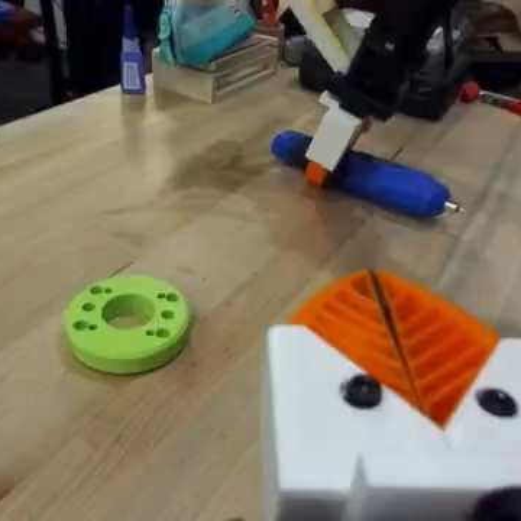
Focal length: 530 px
Of the green disc and the screwdriver at column 398, row 187, the one with the larger depth is the screwdriver.
As the crow flies, the screwdriver at column 398, row 187 to the green disc at column 128, row 313 is 30.0 centimetres.
The green disc has a width of 8.7 centimetres.
